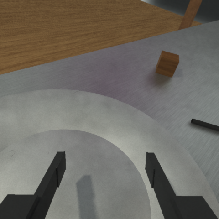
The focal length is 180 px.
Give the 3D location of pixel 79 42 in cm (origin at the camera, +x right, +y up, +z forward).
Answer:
(-35.2, 77.5, 213.0)

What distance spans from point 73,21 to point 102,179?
2869mm

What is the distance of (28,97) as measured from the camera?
208 millimetres

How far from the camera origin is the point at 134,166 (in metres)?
0.180

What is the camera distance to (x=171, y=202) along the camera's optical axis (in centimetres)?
8.9

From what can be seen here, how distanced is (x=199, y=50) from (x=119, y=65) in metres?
0.268

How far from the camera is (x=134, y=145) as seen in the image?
0.195 m

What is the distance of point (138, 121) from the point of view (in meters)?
0.214

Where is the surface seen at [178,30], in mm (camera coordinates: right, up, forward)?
(220, 250, 585)

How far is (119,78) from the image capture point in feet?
1.007

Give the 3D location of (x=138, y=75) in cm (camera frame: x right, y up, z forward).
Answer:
(5.1, 5.9, 32.4)

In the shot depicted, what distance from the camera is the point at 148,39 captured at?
18.60 inches

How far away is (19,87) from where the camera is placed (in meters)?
0.244

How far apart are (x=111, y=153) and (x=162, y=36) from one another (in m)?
0.434

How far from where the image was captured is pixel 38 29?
2202 millimetres

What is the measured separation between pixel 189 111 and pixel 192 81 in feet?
0.326
